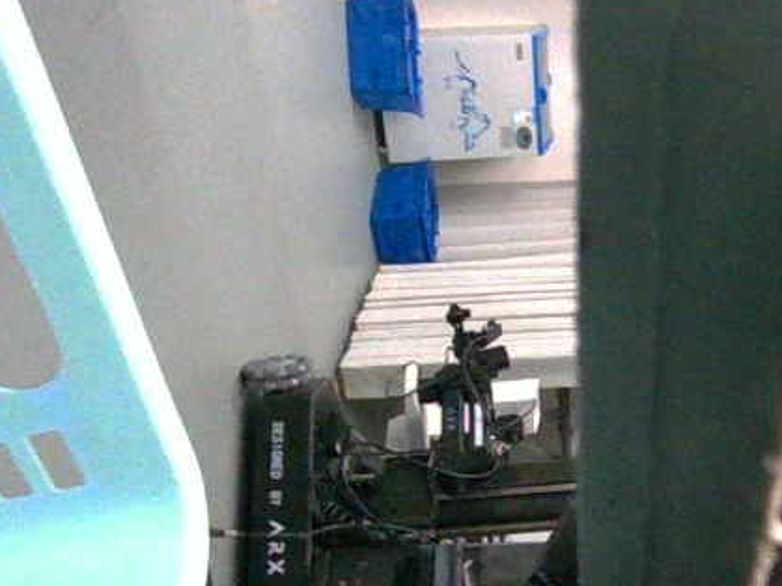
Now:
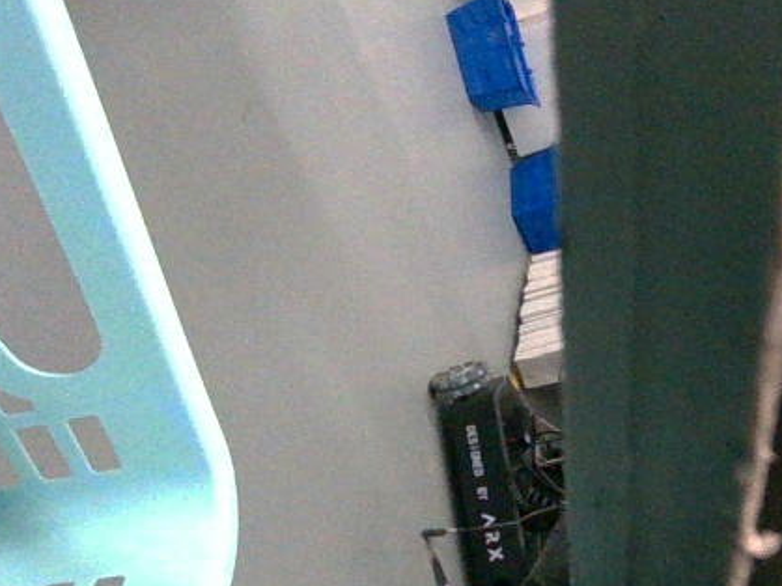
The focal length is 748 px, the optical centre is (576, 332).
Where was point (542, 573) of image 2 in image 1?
on the gripper
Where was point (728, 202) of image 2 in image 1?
on the gripper
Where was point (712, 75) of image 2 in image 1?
on the gripper
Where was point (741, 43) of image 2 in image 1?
on the gripper
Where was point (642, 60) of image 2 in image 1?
on the gripper
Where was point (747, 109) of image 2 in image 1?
on the gripper
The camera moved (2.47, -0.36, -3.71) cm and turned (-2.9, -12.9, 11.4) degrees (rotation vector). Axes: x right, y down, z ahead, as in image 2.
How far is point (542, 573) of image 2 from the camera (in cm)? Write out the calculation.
Match in image 1: it moves with the camera, so can't triangulate
Estimated depth ~ 7.4 cm
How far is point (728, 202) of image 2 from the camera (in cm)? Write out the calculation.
Match in image 1: it moves with the camera, so can't triangulate
Estimated depth ~ 4.4 cm
